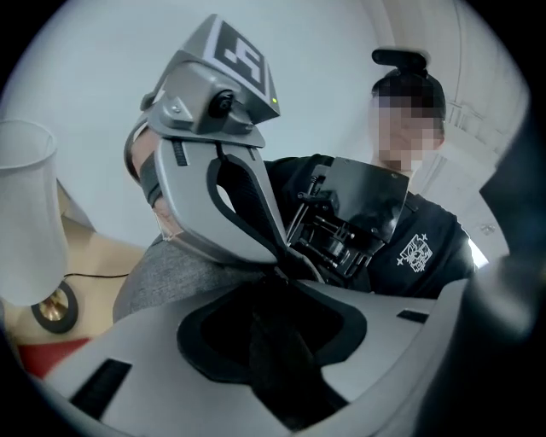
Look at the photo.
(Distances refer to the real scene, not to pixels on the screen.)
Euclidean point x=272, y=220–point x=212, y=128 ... 9.3 cm.
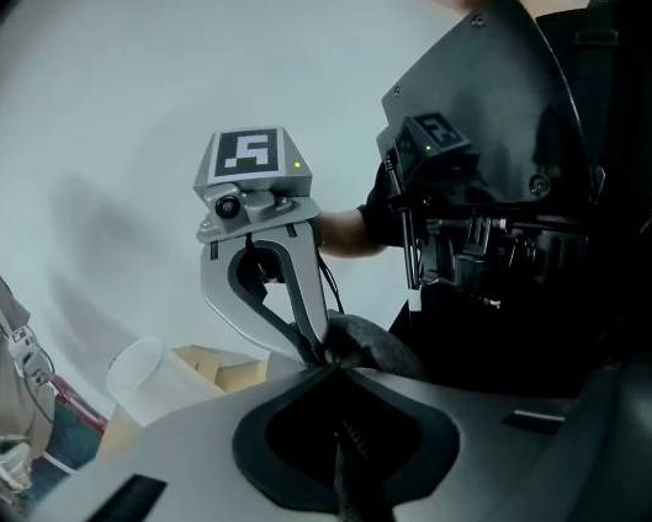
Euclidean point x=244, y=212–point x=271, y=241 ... 2.7 cm.
